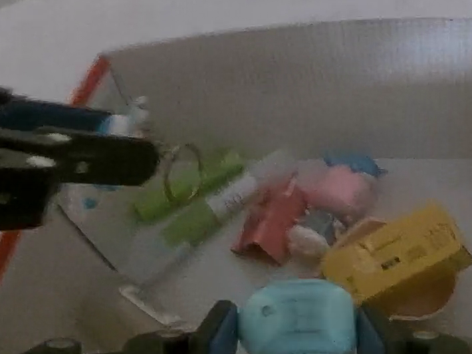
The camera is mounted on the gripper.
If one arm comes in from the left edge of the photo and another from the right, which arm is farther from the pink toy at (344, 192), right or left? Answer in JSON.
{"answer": "left"}
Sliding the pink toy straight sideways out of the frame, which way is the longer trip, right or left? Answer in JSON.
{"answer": "left"}
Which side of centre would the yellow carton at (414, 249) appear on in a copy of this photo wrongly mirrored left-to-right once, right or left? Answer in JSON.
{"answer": "left"}
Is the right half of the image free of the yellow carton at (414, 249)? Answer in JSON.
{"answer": "no"}
